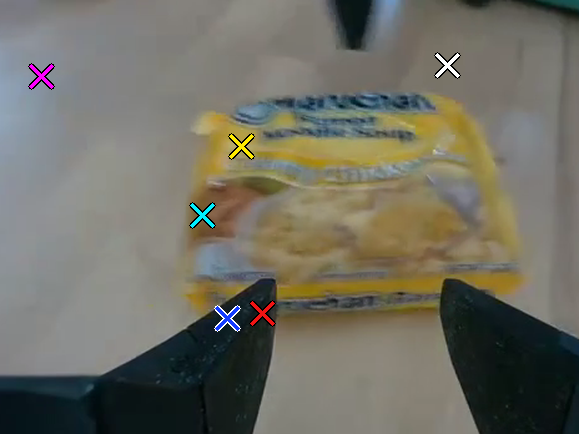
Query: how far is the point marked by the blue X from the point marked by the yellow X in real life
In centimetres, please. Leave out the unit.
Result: 11.3
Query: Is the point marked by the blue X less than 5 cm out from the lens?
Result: No
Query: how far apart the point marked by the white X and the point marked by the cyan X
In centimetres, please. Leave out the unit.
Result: 19.9
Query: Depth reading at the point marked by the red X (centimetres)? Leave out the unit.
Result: 8.9
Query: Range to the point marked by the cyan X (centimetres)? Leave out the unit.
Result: 16.2
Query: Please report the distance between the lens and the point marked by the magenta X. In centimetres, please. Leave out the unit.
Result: 27.4
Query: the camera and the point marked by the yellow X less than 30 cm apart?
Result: Yes
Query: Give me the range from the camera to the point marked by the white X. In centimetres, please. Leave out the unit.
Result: 26.3
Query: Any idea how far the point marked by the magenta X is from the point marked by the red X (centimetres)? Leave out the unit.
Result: 26.6
